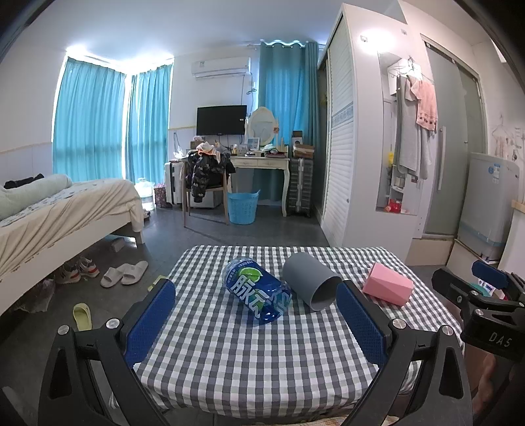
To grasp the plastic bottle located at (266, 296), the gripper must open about 6 centimeters.
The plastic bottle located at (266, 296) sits 26 centimeters from the camera.
